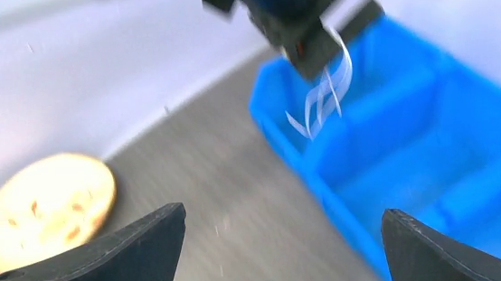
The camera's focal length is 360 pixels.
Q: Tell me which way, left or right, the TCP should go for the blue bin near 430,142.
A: right
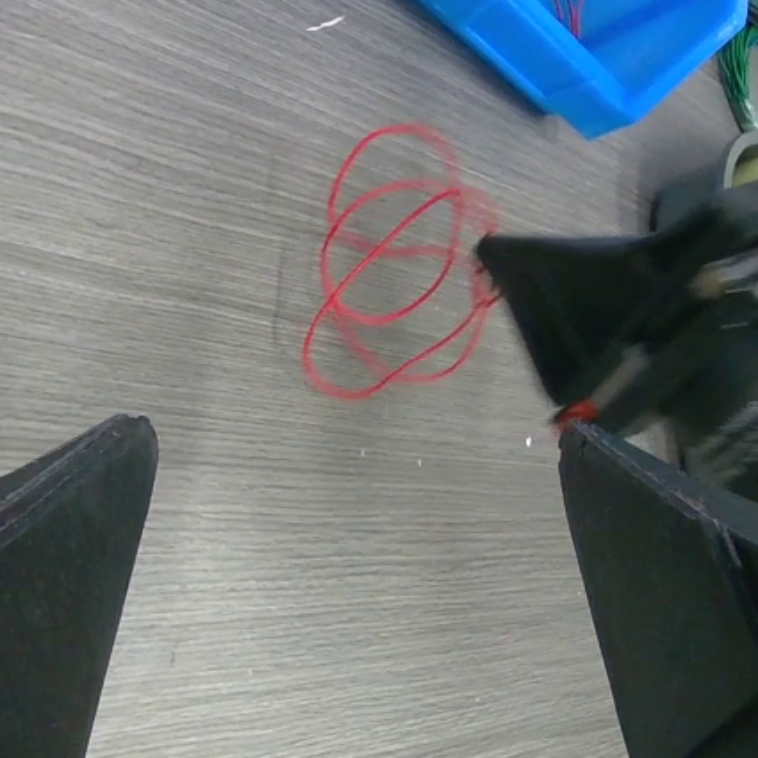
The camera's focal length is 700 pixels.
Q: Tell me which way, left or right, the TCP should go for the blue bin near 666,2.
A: right
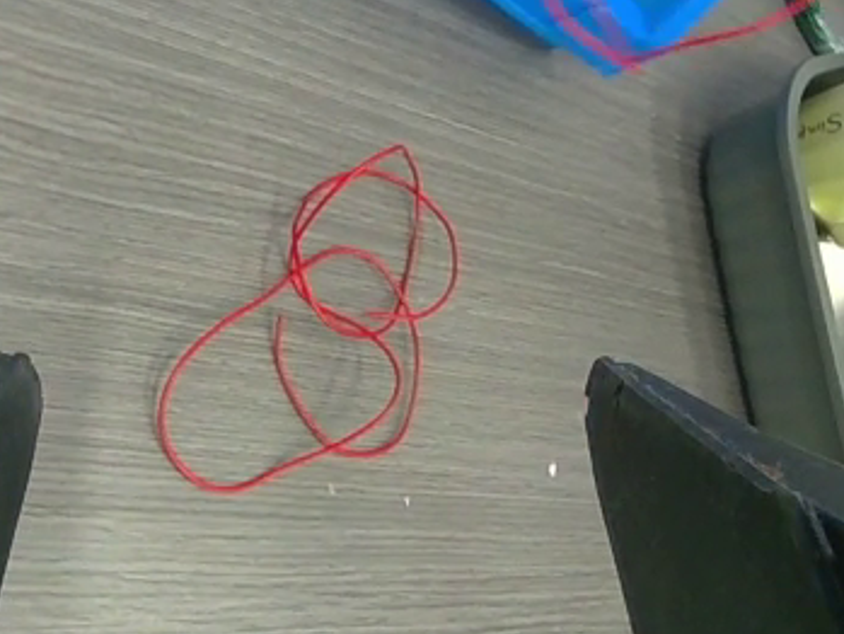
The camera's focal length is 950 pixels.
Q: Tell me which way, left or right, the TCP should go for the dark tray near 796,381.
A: right
